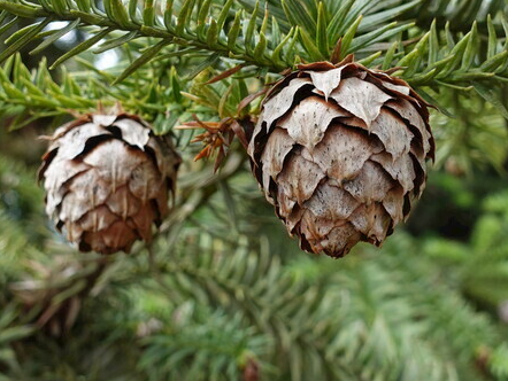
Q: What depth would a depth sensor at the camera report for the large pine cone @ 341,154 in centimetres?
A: About 15.7 centimeters
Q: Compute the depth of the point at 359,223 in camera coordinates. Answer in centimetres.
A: About 15.7 centimeters
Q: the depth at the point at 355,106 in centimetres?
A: About 15.7 centimeters
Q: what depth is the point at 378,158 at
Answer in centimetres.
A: About 15.8 centimeters
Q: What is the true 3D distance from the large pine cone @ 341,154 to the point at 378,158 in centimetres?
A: About 0.6 centimeters
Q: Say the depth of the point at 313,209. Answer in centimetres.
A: About 15.8 centimeters
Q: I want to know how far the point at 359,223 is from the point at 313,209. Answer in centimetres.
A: About 0.8 centimeters
